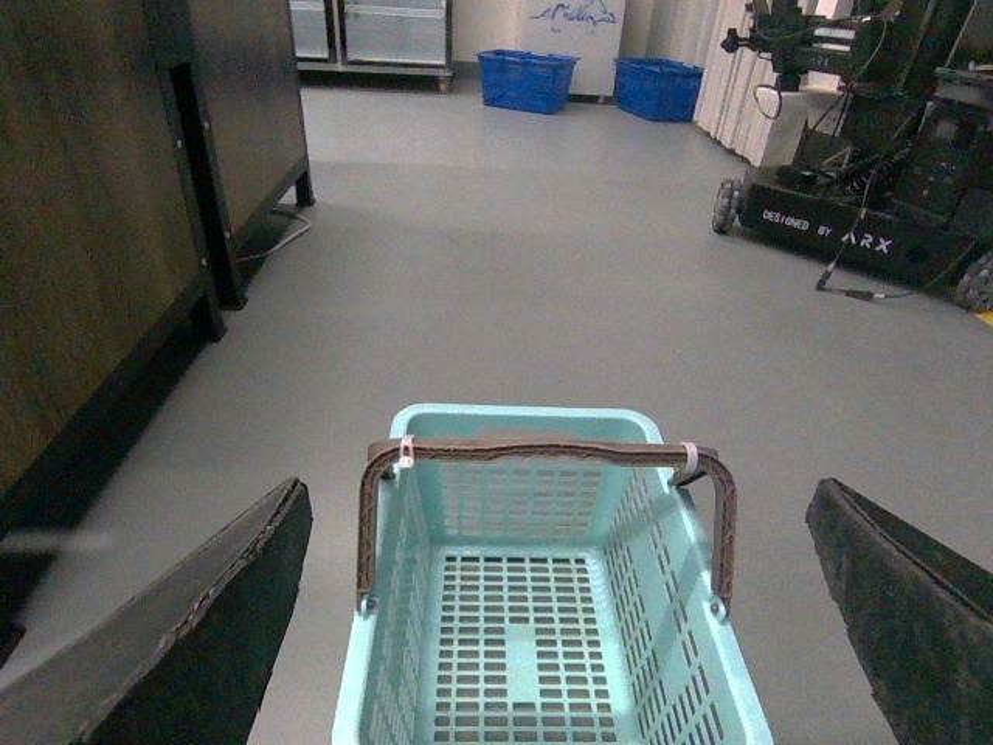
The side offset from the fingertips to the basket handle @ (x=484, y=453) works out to 1.7 centimeters to the left.
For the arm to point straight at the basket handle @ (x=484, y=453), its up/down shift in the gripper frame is 20.0 centimeters down.
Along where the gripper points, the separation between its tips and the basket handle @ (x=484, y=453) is 27.9 centimeters.
